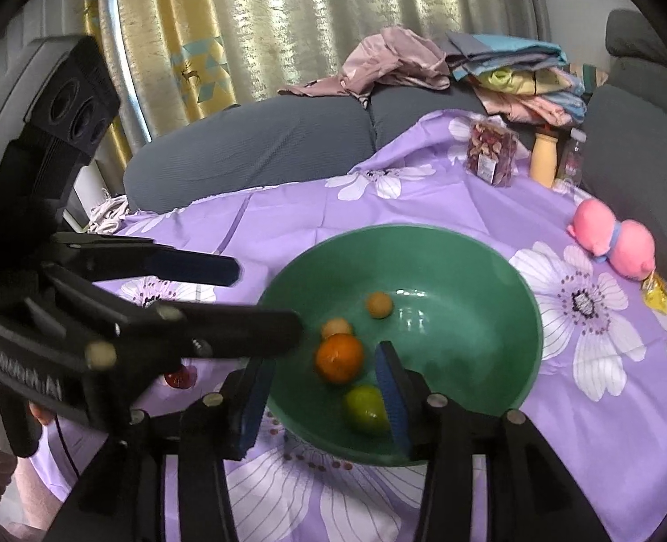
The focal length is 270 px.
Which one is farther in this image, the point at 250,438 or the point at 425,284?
the point at 425,284

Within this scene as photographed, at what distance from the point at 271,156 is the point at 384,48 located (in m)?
0.39

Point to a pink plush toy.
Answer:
(612, 244)

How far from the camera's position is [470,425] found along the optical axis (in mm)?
67

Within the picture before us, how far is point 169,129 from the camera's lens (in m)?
0.91

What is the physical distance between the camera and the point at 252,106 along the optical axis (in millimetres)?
601

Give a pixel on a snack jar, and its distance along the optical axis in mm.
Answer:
(491, 159), 438 mm

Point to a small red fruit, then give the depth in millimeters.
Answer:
[179,380], 226 millimeters

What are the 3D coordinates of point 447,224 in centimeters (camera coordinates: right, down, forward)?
(14.9, -6.1, 33.5)

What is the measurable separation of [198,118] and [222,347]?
116.8cm

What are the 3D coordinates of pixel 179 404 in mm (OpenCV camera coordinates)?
(-151, 131, 215)

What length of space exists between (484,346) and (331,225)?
0.908 ft

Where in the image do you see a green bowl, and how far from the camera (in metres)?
[482, 264], 0.210 metres

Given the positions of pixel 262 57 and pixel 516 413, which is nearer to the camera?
pixel 516 413

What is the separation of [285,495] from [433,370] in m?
0.15

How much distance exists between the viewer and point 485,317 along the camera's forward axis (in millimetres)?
212

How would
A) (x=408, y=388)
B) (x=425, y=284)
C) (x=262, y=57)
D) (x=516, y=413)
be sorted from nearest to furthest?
(x=516, y=413)
(x=408, y=388)
(x=425, y=284)
(x=262, y=57)

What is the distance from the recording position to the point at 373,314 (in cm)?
26.0

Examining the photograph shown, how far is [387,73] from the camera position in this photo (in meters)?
0.50

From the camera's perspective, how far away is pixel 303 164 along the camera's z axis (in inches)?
23.95

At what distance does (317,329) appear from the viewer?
250 millimetres
